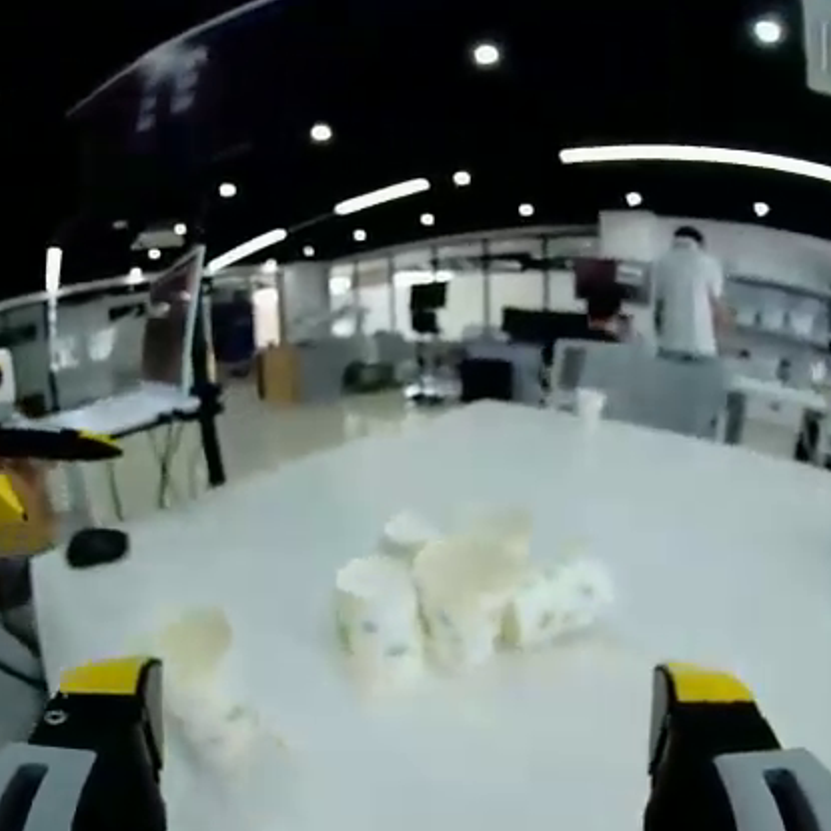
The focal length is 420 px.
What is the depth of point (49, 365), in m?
4.17
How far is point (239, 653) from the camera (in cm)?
31.3
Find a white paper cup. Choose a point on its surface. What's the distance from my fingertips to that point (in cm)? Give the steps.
Where the fingertips would meet: pixel (436, 654), depth ≈ 12.8 cm
White paper cup: pixel (377, 613), depth ≈ 26.3 cm
Forward = object depth - fingertip depth = 26.3 - 12.8 = 13.5 cm
Right of the fingertips ≈ -2.6 cm
Down from the fingertips ≈ 3.0 cm
Distance = sqrt(forward^2 + right^2 + down^2) = sqrt(13.5^2 + (-2.6)^2 + 3.0^2) = 14.1 cm
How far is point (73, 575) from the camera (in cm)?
40.7
